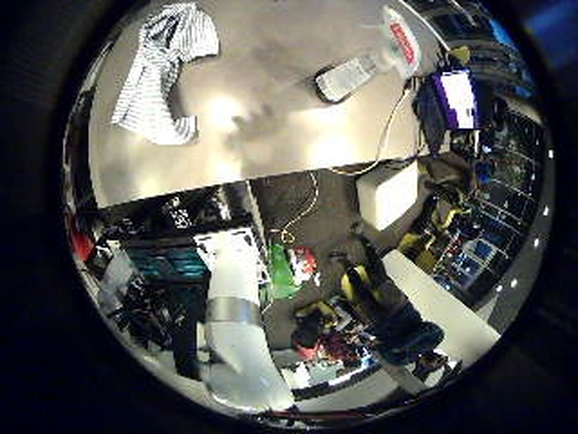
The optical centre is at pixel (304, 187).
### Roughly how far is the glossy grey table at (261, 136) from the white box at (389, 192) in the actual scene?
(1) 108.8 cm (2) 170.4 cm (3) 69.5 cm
1

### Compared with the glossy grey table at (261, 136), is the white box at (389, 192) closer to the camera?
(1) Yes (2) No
2

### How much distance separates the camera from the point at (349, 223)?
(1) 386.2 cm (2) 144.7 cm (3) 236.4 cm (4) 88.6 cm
2

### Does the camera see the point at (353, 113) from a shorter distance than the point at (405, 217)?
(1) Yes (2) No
1

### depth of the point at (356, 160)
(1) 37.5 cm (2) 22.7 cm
1

